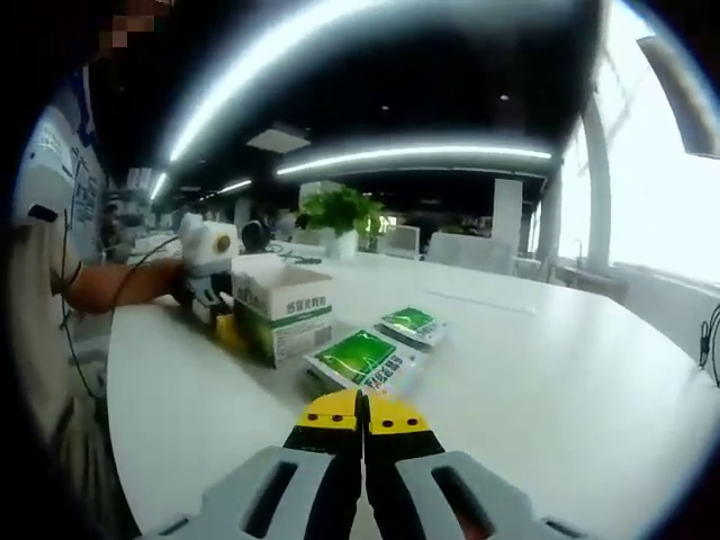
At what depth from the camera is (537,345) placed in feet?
0.86

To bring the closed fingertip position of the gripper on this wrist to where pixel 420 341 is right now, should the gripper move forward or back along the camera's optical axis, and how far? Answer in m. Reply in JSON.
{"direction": "forward", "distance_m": 0.094}

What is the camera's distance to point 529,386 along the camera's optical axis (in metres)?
0.17

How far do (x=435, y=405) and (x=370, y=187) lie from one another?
5041 millimetres

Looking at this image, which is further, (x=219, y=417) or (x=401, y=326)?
(x=401, y=326)

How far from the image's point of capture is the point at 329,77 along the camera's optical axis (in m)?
1.98

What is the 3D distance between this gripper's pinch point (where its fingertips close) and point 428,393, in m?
0.07

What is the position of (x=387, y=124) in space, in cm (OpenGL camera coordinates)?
(23.3, 228.8, -304.2)

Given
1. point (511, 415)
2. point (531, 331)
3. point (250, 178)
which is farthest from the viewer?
point (250, 178)

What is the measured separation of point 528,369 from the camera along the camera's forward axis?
8.04 inches

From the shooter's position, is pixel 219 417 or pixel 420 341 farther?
pixel 420 341

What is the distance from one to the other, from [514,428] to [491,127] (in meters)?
3.69

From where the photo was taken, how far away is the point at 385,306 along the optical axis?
407 mm

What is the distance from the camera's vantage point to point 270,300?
0.18 metres

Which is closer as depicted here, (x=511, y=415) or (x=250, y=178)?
(x=511, y=415)

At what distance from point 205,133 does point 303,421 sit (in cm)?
453.6

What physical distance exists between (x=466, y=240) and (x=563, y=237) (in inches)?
119.13

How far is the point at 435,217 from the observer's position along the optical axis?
14.636 feet

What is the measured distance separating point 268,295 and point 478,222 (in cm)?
466.7

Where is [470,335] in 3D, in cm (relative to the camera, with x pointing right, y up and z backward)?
(13.5, -8.1, -29.9)

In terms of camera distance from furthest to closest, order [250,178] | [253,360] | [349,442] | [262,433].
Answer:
1. [250,178]
2. [253,360]
3. [262,433]
4. [349,442]

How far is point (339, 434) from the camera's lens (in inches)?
2.71

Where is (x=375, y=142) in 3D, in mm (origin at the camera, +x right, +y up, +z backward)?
(54, 2293, -3601)

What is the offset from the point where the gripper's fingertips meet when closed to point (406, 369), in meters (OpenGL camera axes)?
(0.017, -0.020, -0.054)

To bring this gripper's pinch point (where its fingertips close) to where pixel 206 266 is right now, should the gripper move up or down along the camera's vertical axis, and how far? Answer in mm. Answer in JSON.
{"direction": "up", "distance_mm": 69}

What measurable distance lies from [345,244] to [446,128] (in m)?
3.06

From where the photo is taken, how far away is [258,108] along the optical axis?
244.5 centimetres
